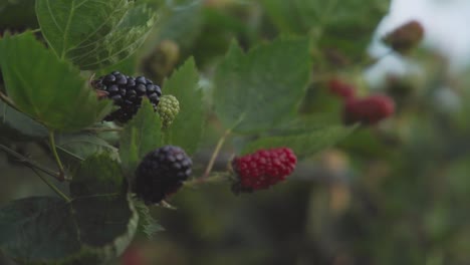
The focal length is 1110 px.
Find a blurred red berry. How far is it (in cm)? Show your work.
Pixel: (263, 169)
Edge pixels: (233, 186), (295, 157)
Span in the image = √((295 − 233)² + (186 − 157)²) = 68 px
Actual span ≈ 2.3 cm
Depth = focal length × actual span / span in the image = 1110 × 2.3 / 68 = 37.5 cm
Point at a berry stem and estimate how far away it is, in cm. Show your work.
Pixel: (215, 155)
Edge pixels: (201, 181), (228, 129)
Span in the image = √((228 − 201)² + (181 − 129)²) = 59 px
Actual span ≈ 2.1 cm
Depth = focal length × actual span / span in the image = 1110 × 2.1 / 59 = 39.5 cm
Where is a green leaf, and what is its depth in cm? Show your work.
Pixel: (303, 141)
Edge pixels: (243, 149), (354, 129)
Span in the image = √((354 − 243)² + (149 − 129)²) = 113 px
Actual span ≈ 3.9 cm
Depth = focal length × actual span / span in the image = 1110 × 3.9 / 113 = 38.3 cm
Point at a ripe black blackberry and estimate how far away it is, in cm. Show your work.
Pixel: (127, 93)
Edge pixels: (91, 84), (159, 98)
Span in the image = √((159 − 91)² + (98 − 84)²) = 69 px
Actual span ≈ 2.1 cm
Depth = focal length × actual span / span in the image = 1110 × 2.1 / 69 = 33.8 cm
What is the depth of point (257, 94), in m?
0.407
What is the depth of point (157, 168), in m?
0.320
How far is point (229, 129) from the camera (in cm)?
41.0
